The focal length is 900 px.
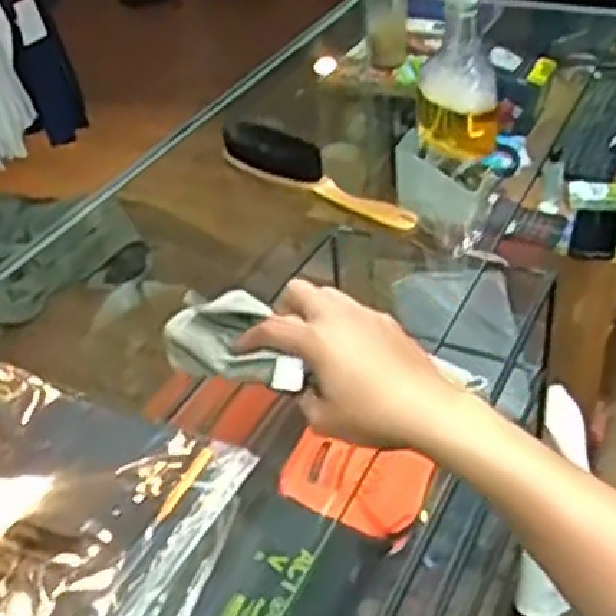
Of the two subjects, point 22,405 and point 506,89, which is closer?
point 22,405

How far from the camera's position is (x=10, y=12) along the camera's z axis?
2535 mm

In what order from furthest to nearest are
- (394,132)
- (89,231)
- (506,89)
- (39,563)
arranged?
(89,231)
(506,89)
(394,132)
(39,563)

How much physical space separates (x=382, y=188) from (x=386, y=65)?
218mm

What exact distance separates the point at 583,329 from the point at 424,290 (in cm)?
29.2

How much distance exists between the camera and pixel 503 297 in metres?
1.520

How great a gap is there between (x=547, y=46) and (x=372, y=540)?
120.8 cm

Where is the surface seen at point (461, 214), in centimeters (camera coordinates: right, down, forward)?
(26.6, -16.2, 155.1)

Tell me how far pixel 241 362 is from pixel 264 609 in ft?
2.041

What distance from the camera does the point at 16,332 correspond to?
264.3 cm

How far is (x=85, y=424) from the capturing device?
56.3 centimetres

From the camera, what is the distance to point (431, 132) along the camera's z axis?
0.900 metres

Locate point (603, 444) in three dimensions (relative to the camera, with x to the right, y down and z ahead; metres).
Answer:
(0.689, 0.317, 2.103)

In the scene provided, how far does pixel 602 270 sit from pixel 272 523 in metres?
0.670

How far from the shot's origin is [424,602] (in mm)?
1568

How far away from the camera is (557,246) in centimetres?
146.9

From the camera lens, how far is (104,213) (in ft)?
9.072

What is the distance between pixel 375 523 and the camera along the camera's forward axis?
1293mm

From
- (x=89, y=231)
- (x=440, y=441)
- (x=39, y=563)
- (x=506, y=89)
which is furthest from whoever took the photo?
(x=89, y=231)

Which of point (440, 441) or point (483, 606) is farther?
point (483, 606)

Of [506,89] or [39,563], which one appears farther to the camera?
[506,89]

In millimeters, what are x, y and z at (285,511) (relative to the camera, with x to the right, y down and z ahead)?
(-32, 285, 1268)

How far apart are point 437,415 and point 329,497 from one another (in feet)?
2.479
